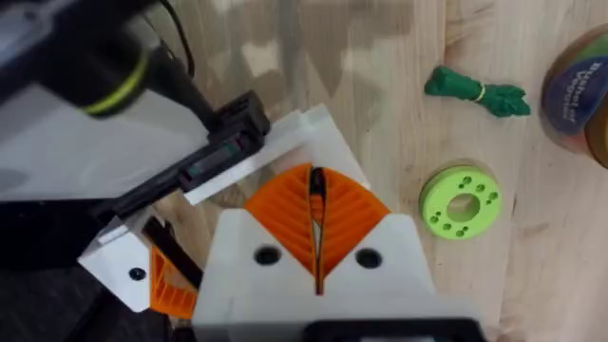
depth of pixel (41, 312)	164.8 cm.
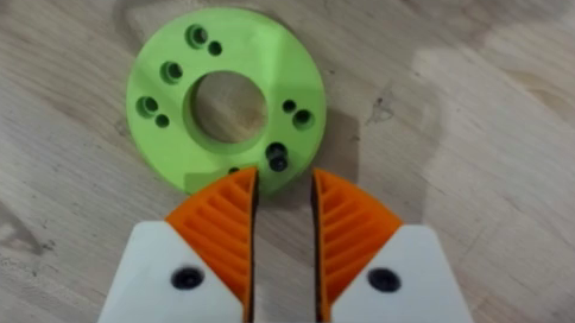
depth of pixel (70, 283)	24.4 cm.
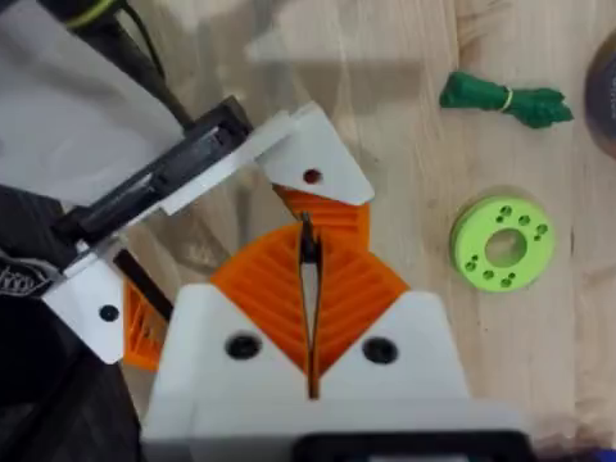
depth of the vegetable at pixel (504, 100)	37.4 cm.
